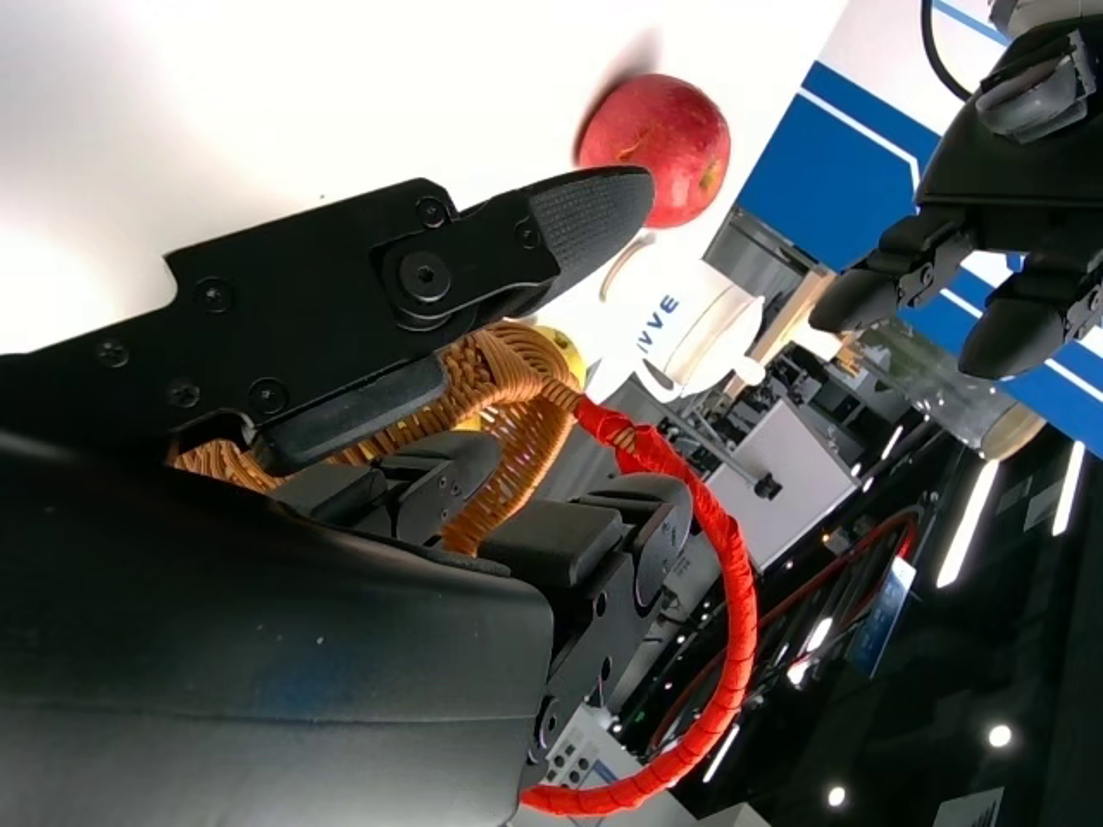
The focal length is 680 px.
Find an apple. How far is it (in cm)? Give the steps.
Pixel: (654, 145)
Opposite edges: (601, 95), (716, 196)
Size in pixels = sqrt((716 - 601)^2 + (196 - 95)^2) = 153 px
Physical size: about 8.0 cm
Distance = focal length * physical size / size in pixels = 680 * 8.0 / 153 = 35.6 cm
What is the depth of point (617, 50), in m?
0.330
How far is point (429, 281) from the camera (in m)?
0.082
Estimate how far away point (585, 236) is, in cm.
9.7
